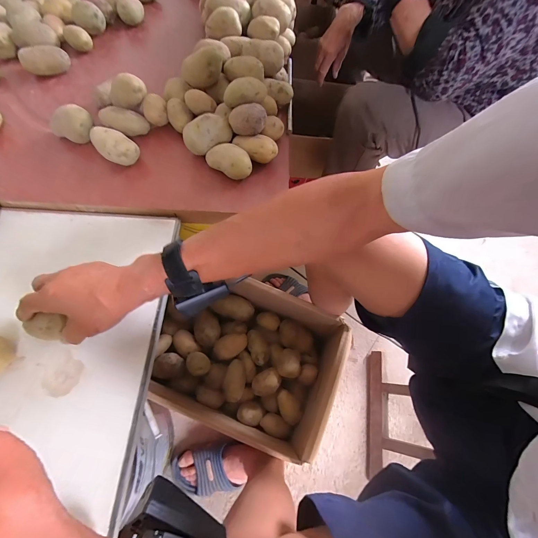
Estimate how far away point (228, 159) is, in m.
0.46
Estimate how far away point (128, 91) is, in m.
0.47
